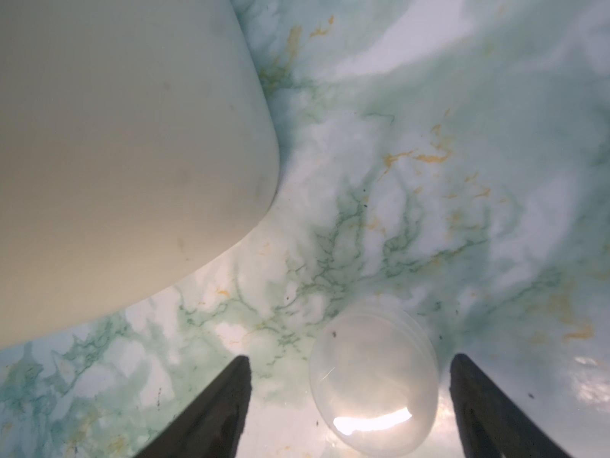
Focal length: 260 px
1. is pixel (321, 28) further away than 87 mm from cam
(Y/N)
Y
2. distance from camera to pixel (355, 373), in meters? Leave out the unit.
0.110
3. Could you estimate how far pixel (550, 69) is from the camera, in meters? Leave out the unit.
0.079
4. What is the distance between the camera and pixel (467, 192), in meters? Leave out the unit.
0.094
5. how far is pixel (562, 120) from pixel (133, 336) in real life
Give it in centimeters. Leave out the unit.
25.8
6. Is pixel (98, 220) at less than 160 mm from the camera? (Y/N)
Y
